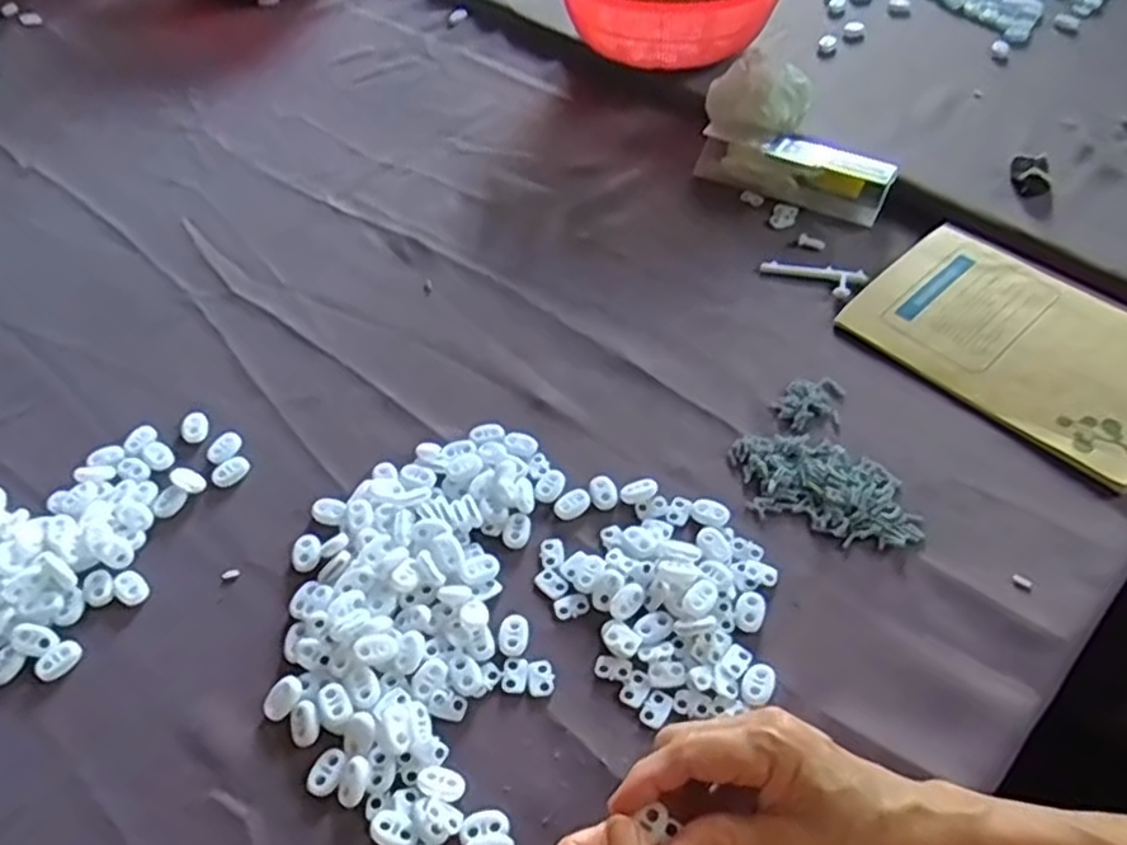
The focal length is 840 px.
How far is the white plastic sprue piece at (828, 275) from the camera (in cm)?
61.3
